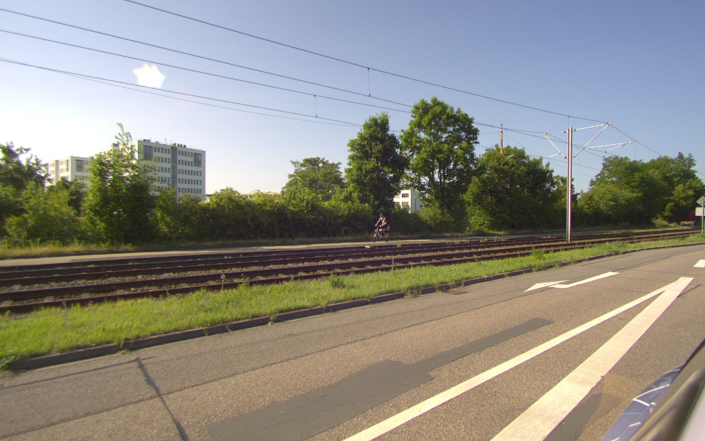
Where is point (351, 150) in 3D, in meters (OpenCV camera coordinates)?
(-0.11, -5.08, 27.84)

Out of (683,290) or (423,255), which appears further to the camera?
(423,255)

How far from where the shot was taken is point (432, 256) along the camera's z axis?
14964 mm

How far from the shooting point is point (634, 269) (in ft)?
36.0

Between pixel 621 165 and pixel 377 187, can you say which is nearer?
pixel 377 187

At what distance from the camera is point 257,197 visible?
74.6ft

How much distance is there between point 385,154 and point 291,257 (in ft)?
46.6

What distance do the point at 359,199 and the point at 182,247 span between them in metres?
13.5

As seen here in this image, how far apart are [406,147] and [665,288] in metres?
25.7

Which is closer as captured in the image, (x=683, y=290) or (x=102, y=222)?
(x=683, y=290)

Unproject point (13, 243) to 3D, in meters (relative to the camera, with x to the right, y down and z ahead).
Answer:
(-14.91, 0.99, 16.09)

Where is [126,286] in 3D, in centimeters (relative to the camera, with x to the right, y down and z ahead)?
(-533, 149, 865)

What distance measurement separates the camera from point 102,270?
11252 mm

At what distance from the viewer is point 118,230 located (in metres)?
18.2

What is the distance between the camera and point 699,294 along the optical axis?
7348 mm

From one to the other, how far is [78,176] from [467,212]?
29470mm

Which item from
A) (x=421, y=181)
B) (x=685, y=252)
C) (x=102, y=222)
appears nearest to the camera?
(x=685, y=252)

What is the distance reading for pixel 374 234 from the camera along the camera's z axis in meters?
24.1

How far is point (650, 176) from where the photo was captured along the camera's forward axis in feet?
203

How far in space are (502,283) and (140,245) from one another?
17038 mm

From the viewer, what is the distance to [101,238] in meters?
17.9

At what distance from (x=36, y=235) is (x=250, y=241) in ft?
32.2

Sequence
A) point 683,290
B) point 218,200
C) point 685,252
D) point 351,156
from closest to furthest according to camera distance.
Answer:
point 683,290, point 685,252, point 218,200, point 351,156
